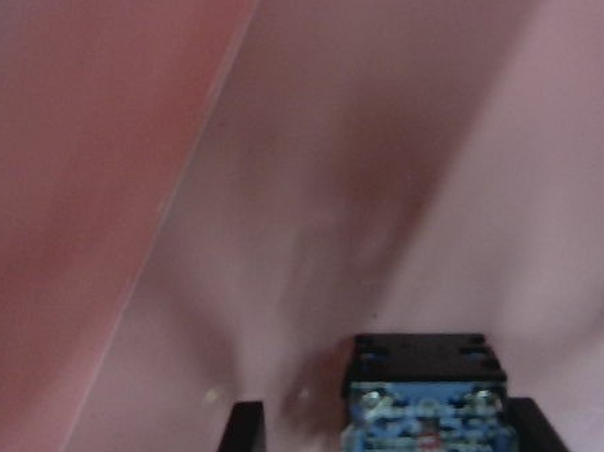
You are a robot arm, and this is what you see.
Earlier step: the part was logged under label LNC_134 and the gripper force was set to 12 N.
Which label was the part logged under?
The part was logged under label LNC_134.
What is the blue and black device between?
The blue and black device is between the two dark gripper fingers.
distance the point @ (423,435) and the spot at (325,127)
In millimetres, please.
about 71 mm
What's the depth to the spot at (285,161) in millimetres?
about 151 mm
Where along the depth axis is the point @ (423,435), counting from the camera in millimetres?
about 129 mm
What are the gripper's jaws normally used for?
Grasping and holding objects.
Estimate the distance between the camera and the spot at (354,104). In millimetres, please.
about 146 mm
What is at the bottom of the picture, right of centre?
It is a small electronic device with a black top and a blue, circuit-board-like face.
